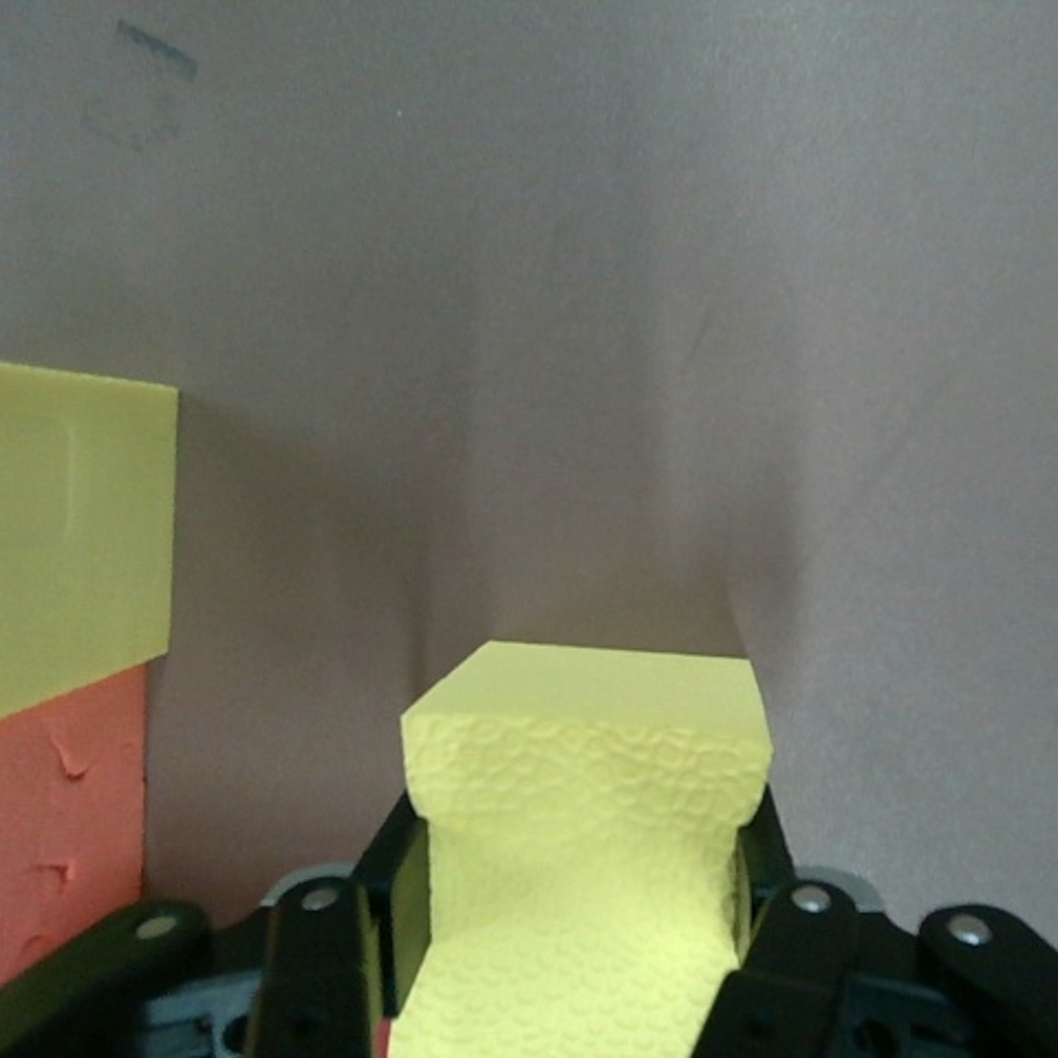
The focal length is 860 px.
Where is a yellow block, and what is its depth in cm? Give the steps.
Location: (49, 461)
Edge pixels: (52, 371), (52, 695)
Size in pixels = 695 - 371 = 324 px
Physical size ≈ 6.0 cm
Distance = focal length * physical size / size in pixels = 860 * 6.0 / 324 = 15.9 cm
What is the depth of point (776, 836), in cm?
13.7
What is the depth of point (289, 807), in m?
0.200
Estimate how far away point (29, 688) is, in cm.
15.4
